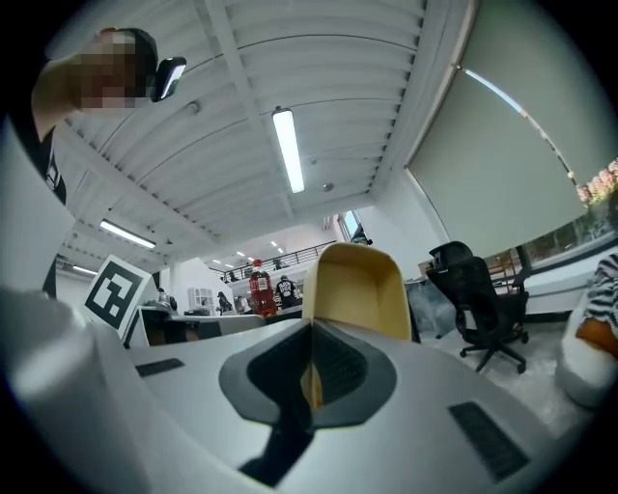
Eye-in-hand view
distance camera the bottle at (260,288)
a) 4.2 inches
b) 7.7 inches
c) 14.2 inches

c)

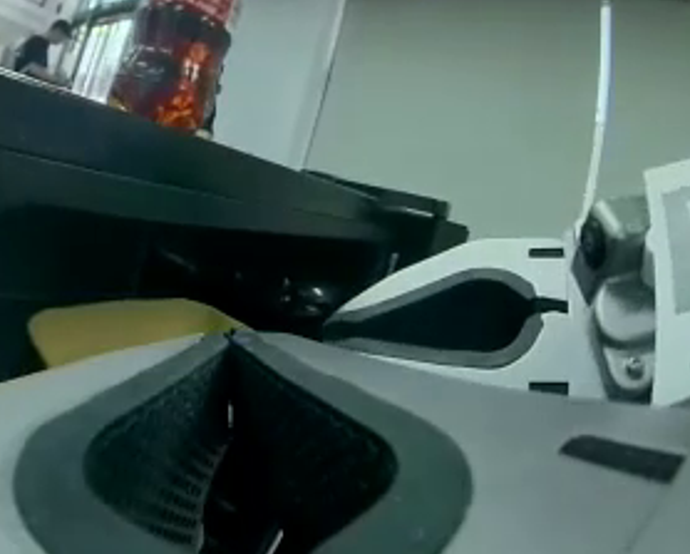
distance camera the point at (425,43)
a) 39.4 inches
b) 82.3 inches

b)

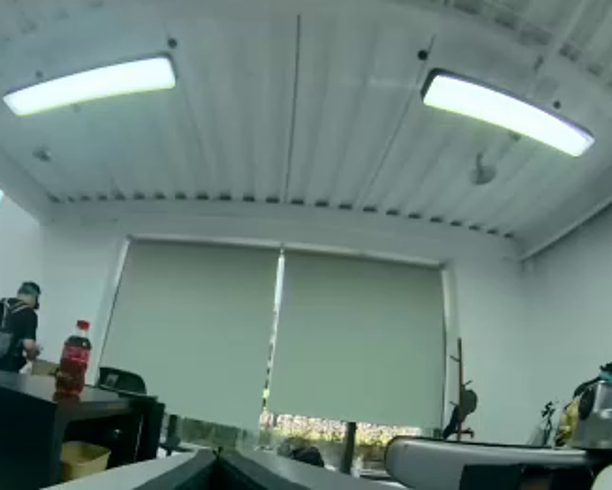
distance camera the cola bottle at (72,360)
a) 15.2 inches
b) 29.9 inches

a)

